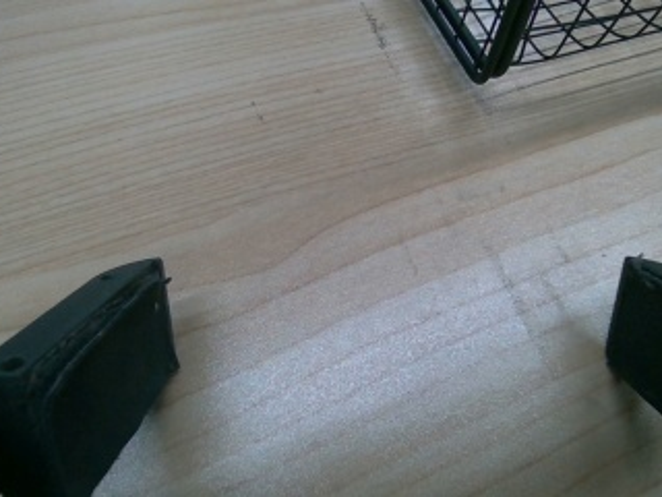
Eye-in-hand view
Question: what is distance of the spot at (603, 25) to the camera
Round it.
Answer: In this image, the depth of the spot at (603, 25) is roughly 14 cm.

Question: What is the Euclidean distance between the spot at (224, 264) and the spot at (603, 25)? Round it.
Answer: Between the spot at (224, 264) and the spot at (603, 25), the distance is 14 cm.

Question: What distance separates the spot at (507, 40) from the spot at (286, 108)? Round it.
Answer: The distance from the spot at (507, 40) to the spot at (286, 108) is 6 cm.

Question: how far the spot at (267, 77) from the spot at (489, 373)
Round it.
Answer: The distance from the spot at (267, 77) to the spot at (489, 373) is 10 cm.

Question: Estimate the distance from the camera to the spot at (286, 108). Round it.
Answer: From where the picture was taken, the spot at (286, 108) is about 13 cm away.

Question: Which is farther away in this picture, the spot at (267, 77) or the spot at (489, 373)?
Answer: Depth comparison of the spot at (267, 77) and the spot at (489, 373): the farther is the spot at (267, 77).

